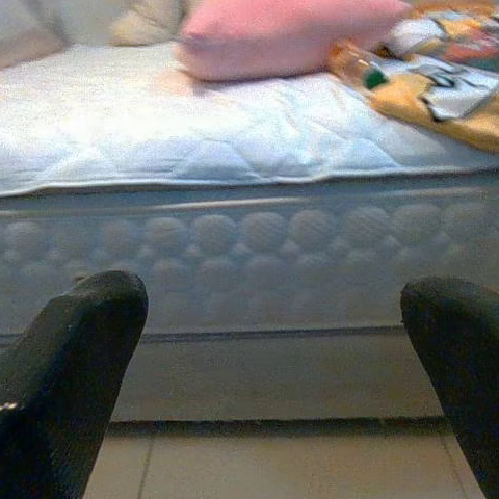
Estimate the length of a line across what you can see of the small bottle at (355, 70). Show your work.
Physical size ≈ 5.4 cm
Endpoints: (348, 85), (366, 51)
Size in the image = √((366 - 348)² + (85 - 51)²) = 38 px
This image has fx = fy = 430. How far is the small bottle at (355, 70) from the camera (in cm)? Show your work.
Depth = focal length × physical size / size in the image = 430 × 5.4 / 38 = 61.1 cm
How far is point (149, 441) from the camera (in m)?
0.783
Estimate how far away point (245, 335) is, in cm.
64.2
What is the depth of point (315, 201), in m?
0.533
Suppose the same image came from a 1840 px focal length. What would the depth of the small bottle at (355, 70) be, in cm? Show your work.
Depth = focal length × physical size / size in the image = 1840 × 5.4 / 38 = 261.5 cm
